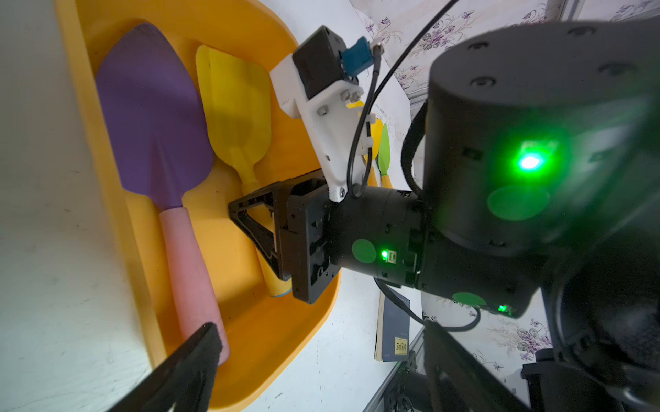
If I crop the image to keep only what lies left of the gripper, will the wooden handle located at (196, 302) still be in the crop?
Yes
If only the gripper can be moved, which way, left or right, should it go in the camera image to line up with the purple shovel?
Left
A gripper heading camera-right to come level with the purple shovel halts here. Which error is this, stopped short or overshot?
Overshot
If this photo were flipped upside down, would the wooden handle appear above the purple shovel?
Yes
